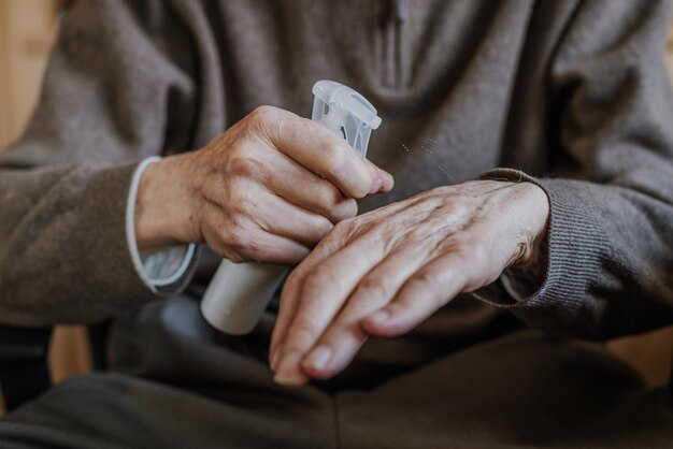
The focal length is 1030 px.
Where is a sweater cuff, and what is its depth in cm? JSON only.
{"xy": [560, 255], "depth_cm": 58.3}
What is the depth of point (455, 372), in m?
0.740
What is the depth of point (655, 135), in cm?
71.2
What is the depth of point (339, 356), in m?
0.476
